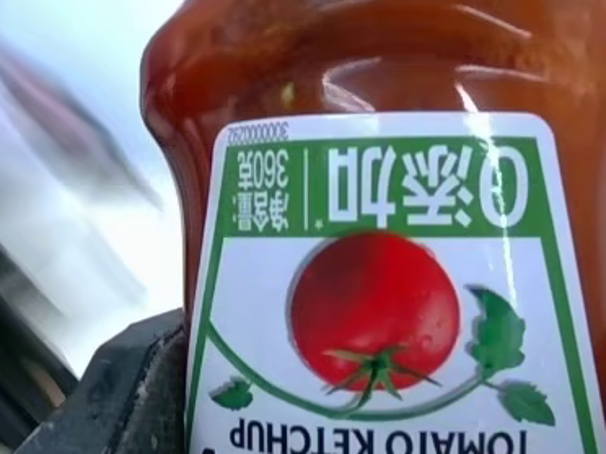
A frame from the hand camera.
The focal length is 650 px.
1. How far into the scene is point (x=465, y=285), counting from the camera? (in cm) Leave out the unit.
7
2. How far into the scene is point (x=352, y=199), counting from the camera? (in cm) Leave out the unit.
7
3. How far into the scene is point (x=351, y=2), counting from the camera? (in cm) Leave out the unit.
7
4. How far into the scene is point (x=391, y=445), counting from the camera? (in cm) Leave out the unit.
7
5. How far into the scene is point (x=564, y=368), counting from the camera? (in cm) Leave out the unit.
7
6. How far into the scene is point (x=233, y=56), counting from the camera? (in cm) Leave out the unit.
7
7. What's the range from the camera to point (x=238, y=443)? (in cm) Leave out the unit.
7
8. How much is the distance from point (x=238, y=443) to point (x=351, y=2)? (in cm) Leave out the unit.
5
